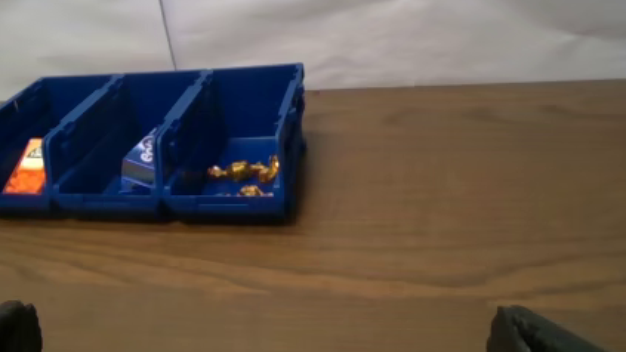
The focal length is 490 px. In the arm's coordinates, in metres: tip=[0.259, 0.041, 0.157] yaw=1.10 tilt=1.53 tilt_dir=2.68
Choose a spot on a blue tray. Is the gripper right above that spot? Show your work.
Blue tray: at (224, 111)
Where the gripper would land: below the picture
Gap right in the picture ≈ -0.072 m
Gap up in the picture ≈ 0.386 m
Picture right, in the arm's axes = (cos(yaw), sin(yaw)) = (cos(1.10), sin(1.10)) = (0.454, 0.891)
Picture up, in the arm's axes = (-sin(yaw), cos(yaw)) = (-0.891, 0.454)
Move = gap right × picture right + gap up × picture up = -0.072 × (0.454, 0.891) + 0.386 × (-0.891, 0.454) = (-0.377, 0.111) m
Target = tip + move = (0.259, 0.041) + (-0.377, 0.111) = (-0.118, 0.152) m
Distance to move = √((-0.377)² + 0.111²) = 0.393 m
Lined up (within 0.02 m)? 0.393 ≥ 0.02, so no
